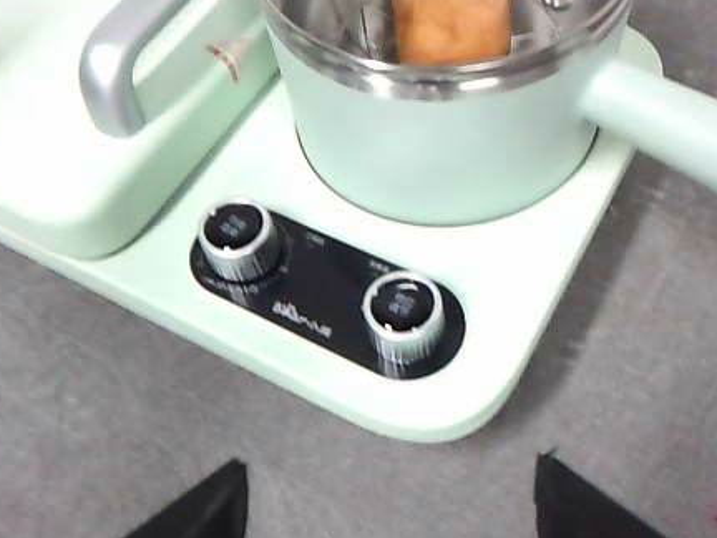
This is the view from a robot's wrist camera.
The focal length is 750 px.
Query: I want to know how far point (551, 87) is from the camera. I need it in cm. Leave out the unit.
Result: 28.6
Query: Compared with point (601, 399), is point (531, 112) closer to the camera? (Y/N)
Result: Y
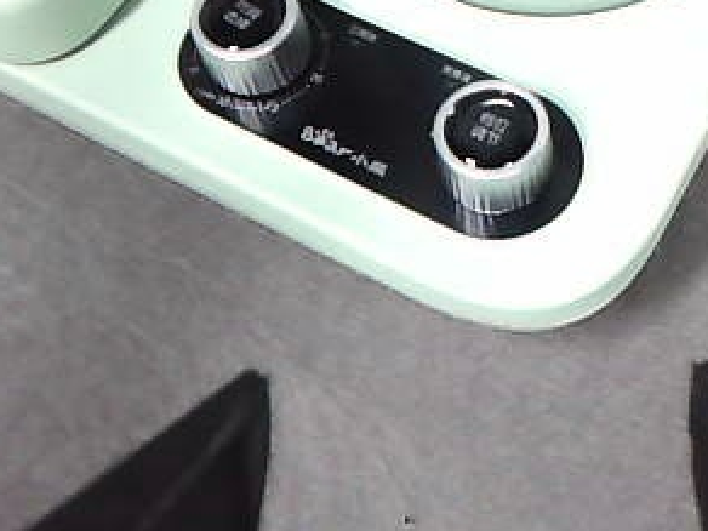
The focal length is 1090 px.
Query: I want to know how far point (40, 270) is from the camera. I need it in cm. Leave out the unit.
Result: 39.4
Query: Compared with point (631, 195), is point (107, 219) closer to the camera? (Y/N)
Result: N
